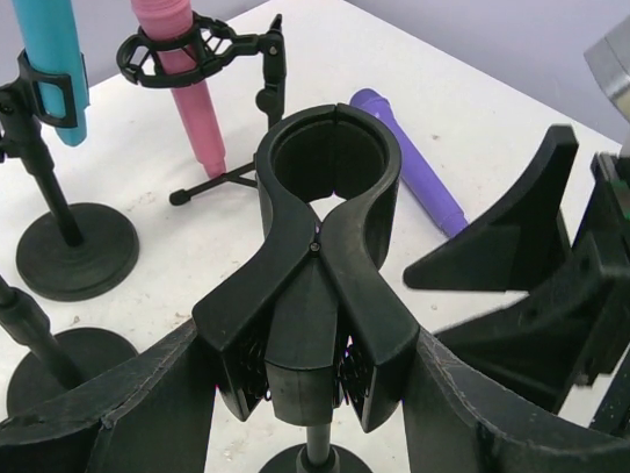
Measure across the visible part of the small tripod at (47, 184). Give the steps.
Real size ~ 19.8 cm
Opposite edges: (5, 85), (96, 295)
Apparent size = sqrt((96 - 5)**2 + (295 - 85)**2) = 229 px
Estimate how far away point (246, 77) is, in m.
0.699
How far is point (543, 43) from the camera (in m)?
0.725
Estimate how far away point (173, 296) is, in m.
0.492
